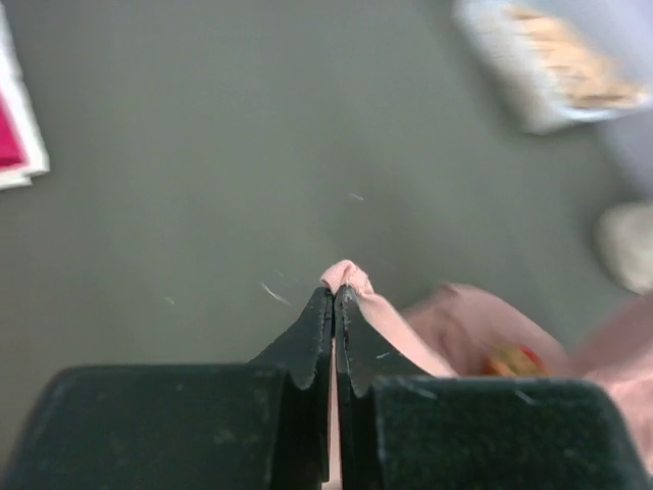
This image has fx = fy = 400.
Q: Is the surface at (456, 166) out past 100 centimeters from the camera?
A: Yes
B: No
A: B: No
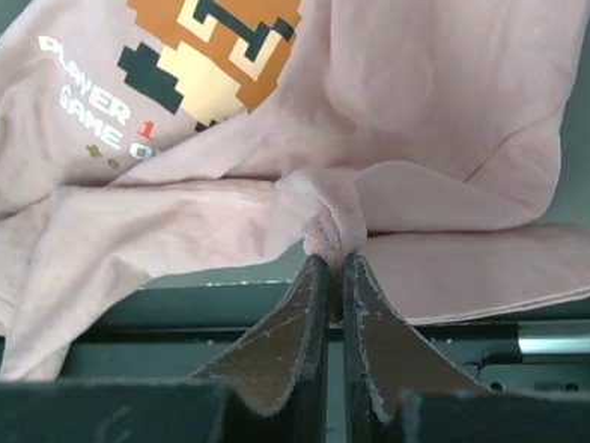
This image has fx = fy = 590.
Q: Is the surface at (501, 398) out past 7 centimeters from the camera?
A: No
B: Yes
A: A: No
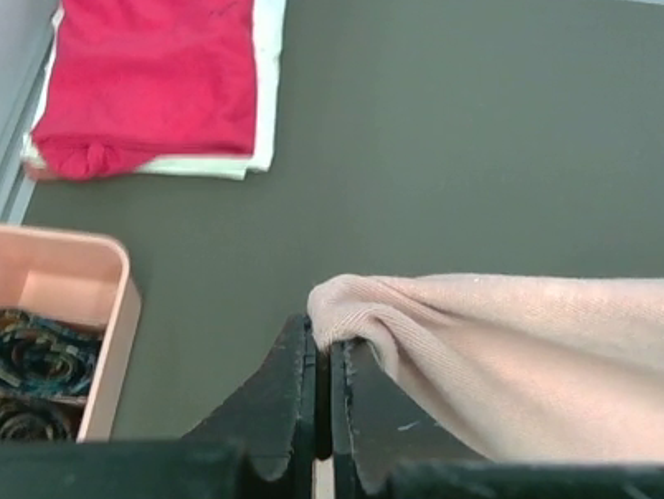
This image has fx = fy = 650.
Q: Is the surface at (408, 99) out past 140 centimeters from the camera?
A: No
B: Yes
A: A: No
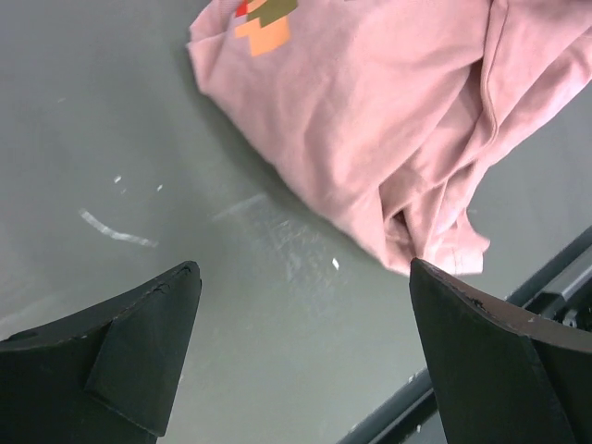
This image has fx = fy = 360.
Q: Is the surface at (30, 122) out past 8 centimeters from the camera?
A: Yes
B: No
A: A: Yes
